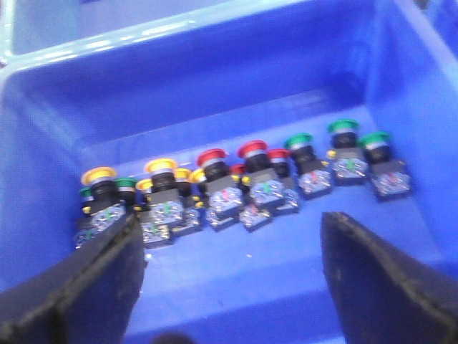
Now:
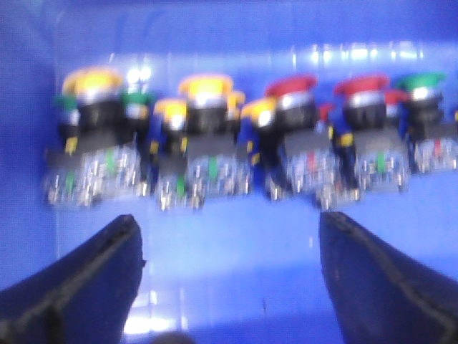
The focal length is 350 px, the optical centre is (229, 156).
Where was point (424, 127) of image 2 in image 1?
[301, 166]
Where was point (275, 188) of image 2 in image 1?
[215, 221]
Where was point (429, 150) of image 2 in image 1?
[307, 179]
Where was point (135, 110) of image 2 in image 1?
[124, 188]
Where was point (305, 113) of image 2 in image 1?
[216, 167]
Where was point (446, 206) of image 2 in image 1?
hidden
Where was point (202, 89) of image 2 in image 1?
[157, 166]
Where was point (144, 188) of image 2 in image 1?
hidden
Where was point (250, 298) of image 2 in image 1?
[211, 302]
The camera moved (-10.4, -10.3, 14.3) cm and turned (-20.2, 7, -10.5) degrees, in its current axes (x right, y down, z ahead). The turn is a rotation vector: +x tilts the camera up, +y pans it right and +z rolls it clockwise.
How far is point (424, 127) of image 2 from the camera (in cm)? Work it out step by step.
Match in image 1: (301, 166)
Lens distortion: small
With the camera's turn undone = (301, 166) rotated by (20.2, -7, 10.5) degrees = (268, 50)
Parallax in x = 268 - 424 = -156 px
Pixels from centre = 268 - 229 = 39 px
Depth = (focal length * move right - pixels from centre * move ahead) / parallax = (350 * (-10.4) - 39 * 14.3) / (-156) = (-3640 - 557.7) / (-156) = -4197.7 / (-156) = 26.9 cm
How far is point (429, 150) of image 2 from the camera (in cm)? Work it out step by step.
Match in image 1: (307, 179)
Lens distortion: small
With the camera's turn undone = (307, 179) rotated by (20.2, -7, 10.5) degrees = (271, 64)
Parallax in x = 271 - 429 = -158 px
Pixels from centre = 271 - 229 = 42 px
Depth = (focal length * move right - pixels from centre * move ahead) / parallax = (350 * (-10.4) - 42 * 14.3) / (-158) = (-3640 - 600.6) / (-158) = -4240.6 / (-158) = 26.8 cm
